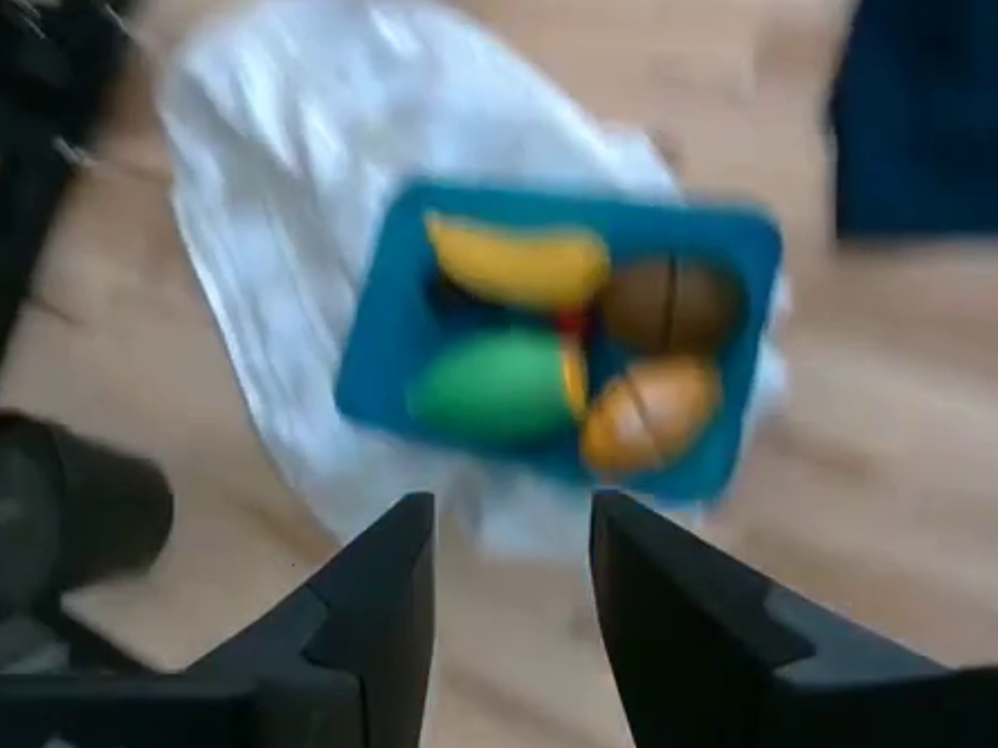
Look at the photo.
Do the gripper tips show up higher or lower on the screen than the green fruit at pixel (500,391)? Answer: lower
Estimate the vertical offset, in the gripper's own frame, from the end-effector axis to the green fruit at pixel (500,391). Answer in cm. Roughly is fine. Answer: 6 cm down
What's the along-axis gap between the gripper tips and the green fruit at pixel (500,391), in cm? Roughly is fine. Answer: 23 cm
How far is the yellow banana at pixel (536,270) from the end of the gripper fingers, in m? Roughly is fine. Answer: 0.27 m
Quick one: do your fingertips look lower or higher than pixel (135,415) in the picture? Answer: lower
